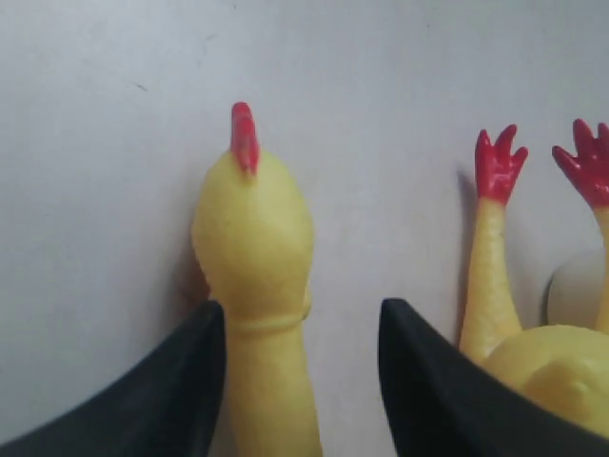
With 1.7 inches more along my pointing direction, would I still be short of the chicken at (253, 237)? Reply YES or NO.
NO
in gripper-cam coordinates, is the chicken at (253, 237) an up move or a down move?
up
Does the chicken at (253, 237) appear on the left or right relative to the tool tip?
left
